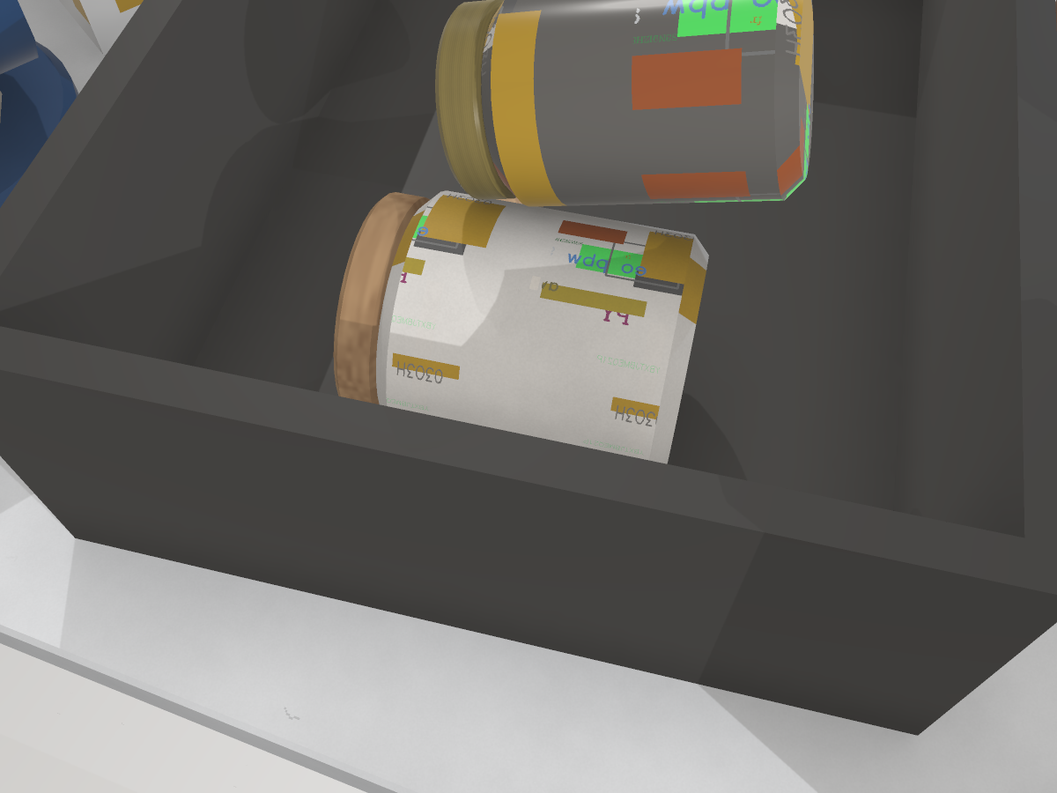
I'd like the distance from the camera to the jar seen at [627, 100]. 29.1 cm
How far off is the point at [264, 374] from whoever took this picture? 40.7 cm
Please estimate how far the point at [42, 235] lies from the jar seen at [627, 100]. 17.4 cm
